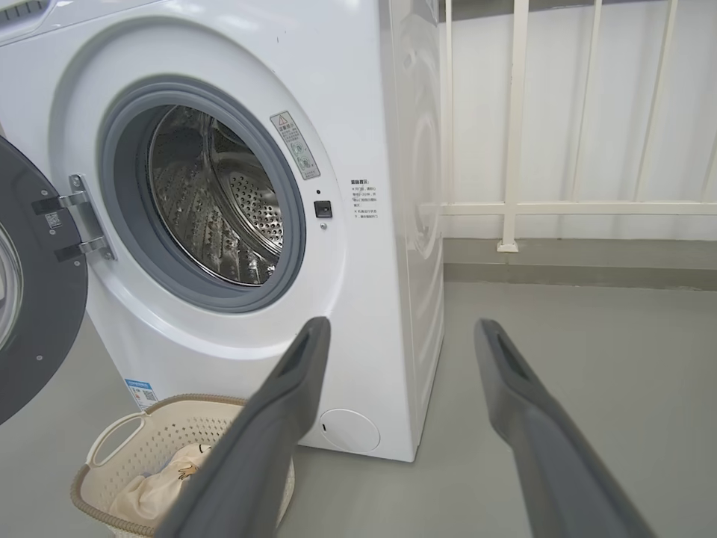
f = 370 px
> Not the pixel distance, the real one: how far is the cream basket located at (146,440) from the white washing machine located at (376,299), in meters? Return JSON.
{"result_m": 0.479}
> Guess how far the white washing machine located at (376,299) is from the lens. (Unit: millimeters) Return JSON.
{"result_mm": 475}
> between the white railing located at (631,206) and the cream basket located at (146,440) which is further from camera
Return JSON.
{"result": "white railing"}
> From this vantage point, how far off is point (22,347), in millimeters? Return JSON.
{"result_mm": 520}
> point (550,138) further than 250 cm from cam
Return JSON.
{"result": false}
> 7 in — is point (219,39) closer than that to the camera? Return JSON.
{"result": false}
